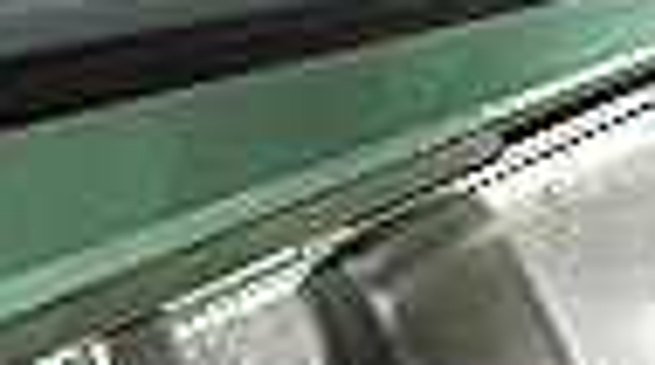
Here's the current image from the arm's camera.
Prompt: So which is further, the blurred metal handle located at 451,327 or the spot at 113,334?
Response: The spot at 113,334.

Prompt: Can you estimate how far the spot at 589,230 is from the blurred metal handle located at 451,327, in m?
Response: 1.320 metres.

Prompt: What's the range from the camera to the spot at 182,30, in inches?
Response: 4.4 inches.

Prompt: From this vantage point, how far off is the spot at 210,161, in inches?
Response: 5.2 inches.

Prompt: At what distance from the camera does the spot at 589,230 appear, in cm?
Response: 132.7 centimetres.

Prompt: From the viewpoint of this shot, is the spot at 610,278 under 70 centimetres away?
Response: No.

